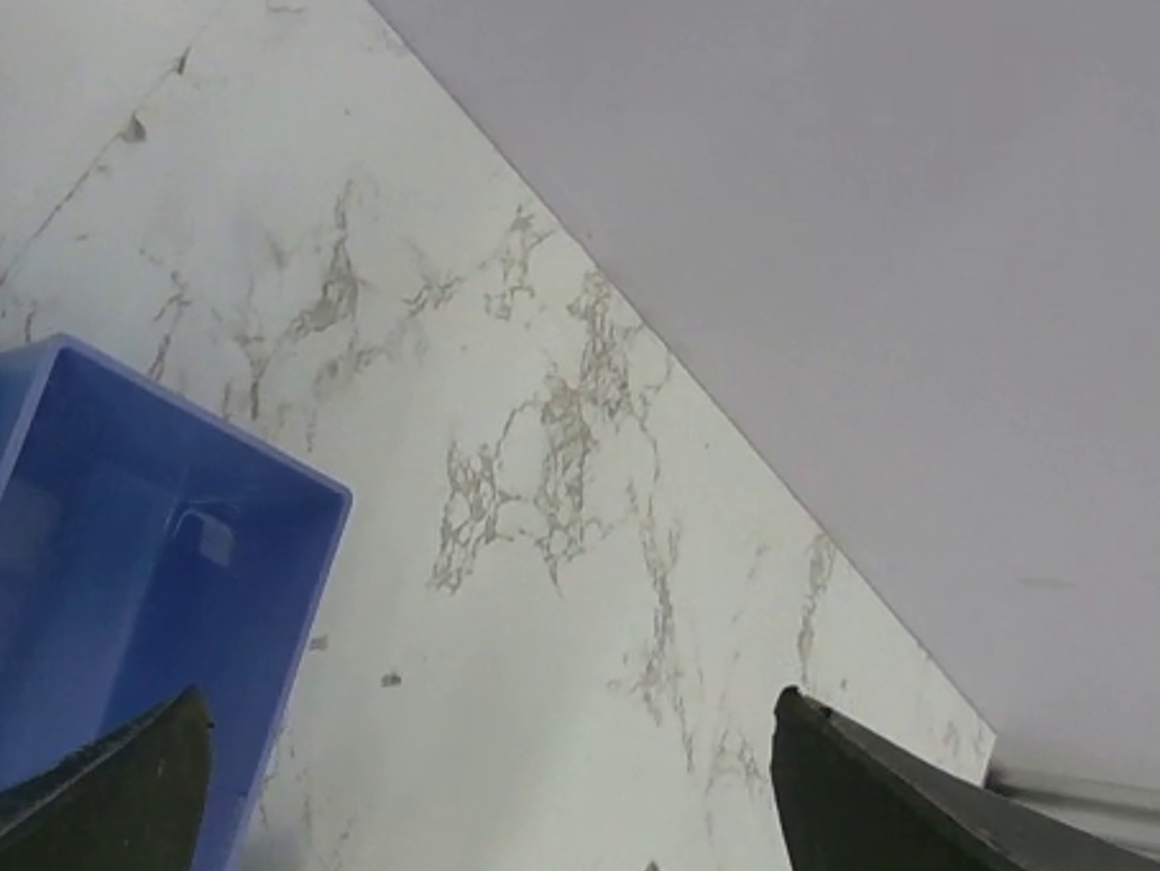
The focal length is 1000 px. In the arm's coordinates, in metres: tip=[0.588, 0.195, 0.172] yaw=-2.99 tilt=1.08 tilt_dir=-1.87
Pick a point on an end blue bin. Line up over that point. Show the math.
End blue bin: at (103, 550)
Spot straight below the gripper: (271, 692)
Offset right in the picture ≈ -0.009 m
Offset up in the picture ≈ 0.034 m
Picture right, in the arm's axes = (cos(yaw), sin(yaw)) = (cos(-2.99), sin(-2.99)) = (-0.989, -0.151)
Picture up, in the arm's axes = (-sin(yaw), cos(yaw)) = (0.151, -0.989)
Move = offset right × picture right + offset up × picture up = -0.009 × (-0.989, -0.151) + 0.034 × (0.151, -0.989) = (0.014, -0.032) m
Goal = tip + move = (0.588, 0.195) + (0.014, -0.032) = (0.602, 0.163) m
Distance to move = √(0.014² + (-0.032)²) = 0.035 m
Lined up already (within 0.02 m)? 0.035 ≥ 0.02, so no
